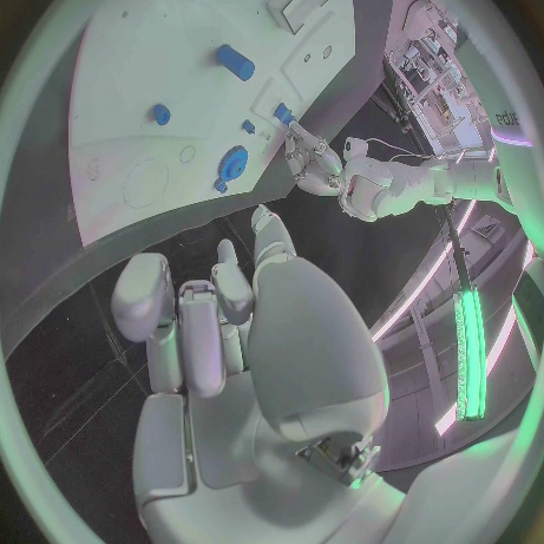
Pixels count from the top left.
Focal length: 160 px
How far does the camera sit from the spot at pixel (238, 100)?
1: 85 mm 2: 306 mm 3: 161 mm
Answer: 3
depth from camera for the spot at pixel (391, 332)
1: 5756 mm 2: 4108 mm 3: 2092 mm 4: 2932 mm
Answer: 3
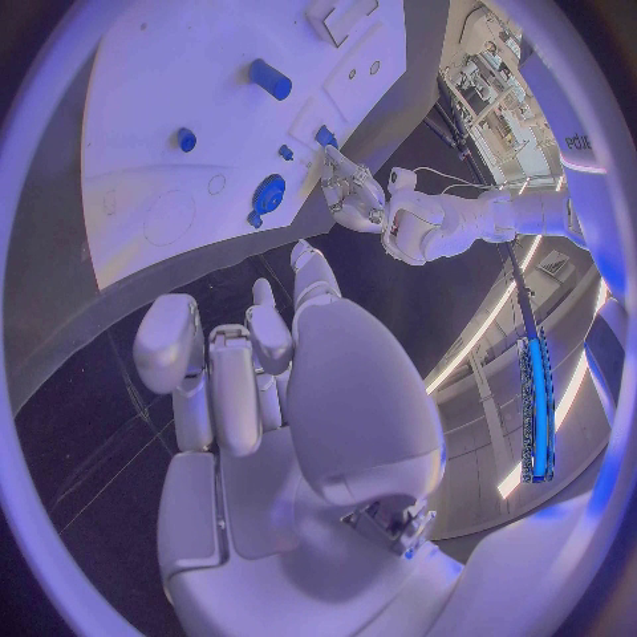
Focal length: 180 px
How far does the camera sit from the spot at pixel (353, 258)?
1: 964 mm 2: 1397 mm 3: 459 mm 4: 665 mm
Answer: 1
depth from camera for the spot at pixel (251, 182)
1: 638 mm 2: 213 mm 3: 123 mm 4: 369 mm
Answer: 2
